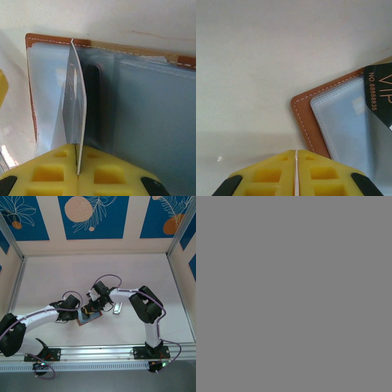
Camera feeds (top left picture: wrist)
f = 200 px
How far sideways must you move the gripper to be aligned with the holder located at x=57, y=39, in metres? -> Left 0.013 metres
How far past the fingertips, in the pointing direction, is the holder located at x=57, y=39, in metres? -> 0.049 metres
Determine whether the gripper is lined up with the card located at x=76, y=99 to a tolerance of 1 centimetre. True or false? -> False
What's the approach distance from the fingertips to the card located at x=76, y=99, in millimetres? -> 10 millimetres
